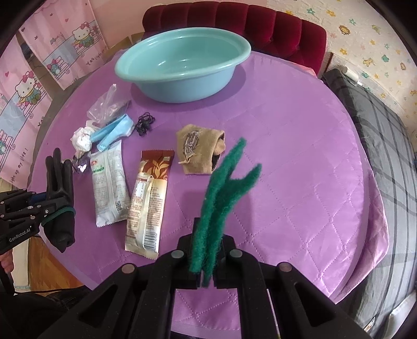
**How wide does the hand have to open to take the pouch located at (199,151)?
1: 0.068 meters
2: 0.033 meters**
1

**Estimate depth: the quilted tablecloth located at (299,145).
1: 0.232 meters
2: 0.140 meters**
1

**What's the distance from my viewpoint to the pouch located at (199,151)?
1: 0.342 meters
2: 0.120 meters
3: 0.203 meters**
3

